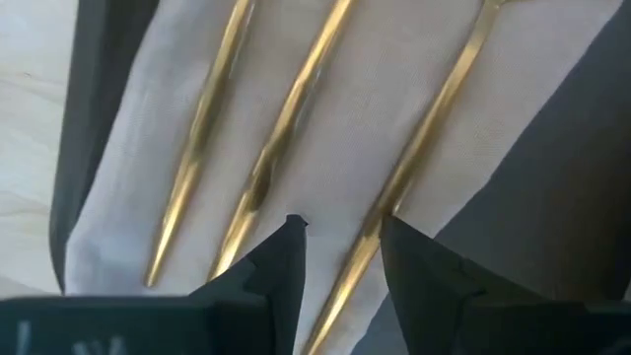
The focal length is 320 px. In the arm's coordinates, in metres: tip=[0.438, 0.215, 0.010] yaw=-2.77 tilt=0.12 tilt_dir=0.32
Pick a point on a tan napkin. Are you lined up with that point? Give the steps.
Tan napkin: at (325, 108)
Where the gripper would land: (346, 227)
Gap right in the image ≈ -0.009 m
Gap up in the image ≈ 0.041 m
Image right, in the arm's axes = (cos(yaw), sin(yaw)) = (cos(-2.77), sin(-2.77)) = (-0.932, -0.363)
Image up, in the arm's axes = (-sin(yaw), cos(yaw)) = (0.363, -0.932)
Move = gap right × image right + gap up × image up = -0.009 × (-0.932, -0.363) + 0.041 × (0.363, -0.932) = (0.023, -0.035) m
Target = tip + move = (0.438, 0.215) + (0.023, -0.035) = (0.461, 0.180) m
Length of the move = √(0.023² + (-0.035)²) = 0.042 m
Lined up (within 0.02 m)? 0.042 ≥ 0.02, so no
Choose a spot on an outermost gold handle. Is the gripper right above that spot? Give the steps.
Outermost gold handle: at (367, 242)
Where the gripper would land: (346, 227)
Gap right in the image ≈ 0.008 m
Gap up in the image ≈ -0.005 m
Image right, in the arm's axes = (cos(yaw), sin(yaw)) = (cos(-2.77), sin(-2.77)) = (-0.932, -0.363)
Image up, in the arm's axes = (-sin(yaw), cos(yaw)) = (0.363, -0.932)
Move = gap right × image right + gap up × image up = 0.008 × (-0.932, -0.363) + (-0.005) × (0.363, -0.932) = (-0.009, 0.002) m
Target = tip + move = (0.438, 0.215) + (-0.009, 0.002) = (0.429, 0.217) m
Length of the move = √((-0.009)² + 0.002²) = 0.009 m
Lined up (within 0.02 m)? 0.009 < 0.02, so yes
